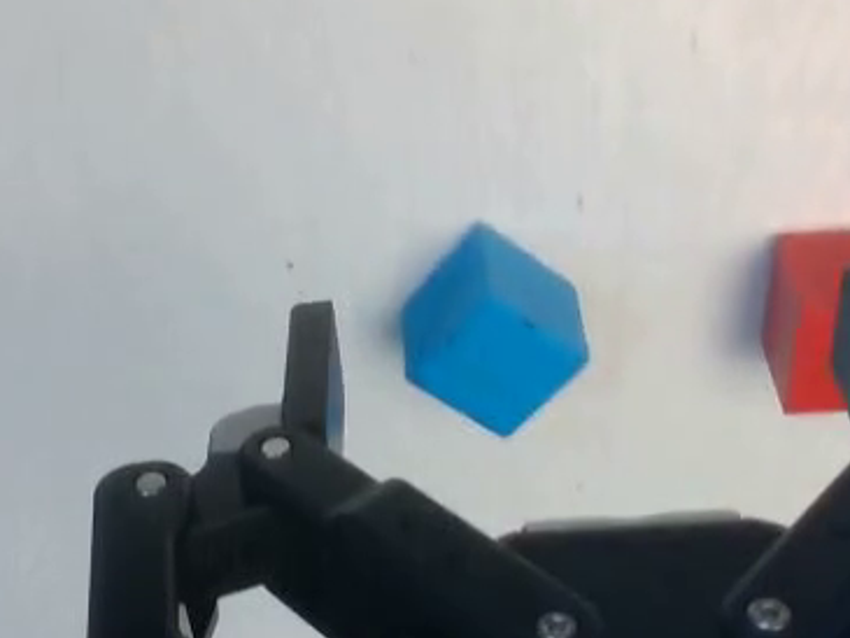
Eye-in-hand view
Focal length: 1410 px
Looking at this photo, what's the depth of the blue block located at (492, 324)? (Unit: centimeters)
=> approximately 50.8 centimeters
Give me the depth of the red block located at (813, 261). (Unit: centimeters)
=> approximately 51.9 centimeters
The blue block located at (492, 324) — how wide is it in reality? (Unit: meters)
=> approximately 0.070 meters
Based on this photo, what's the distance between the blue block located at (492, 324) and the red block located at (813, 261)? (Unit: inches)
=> approximately 4.7 inches
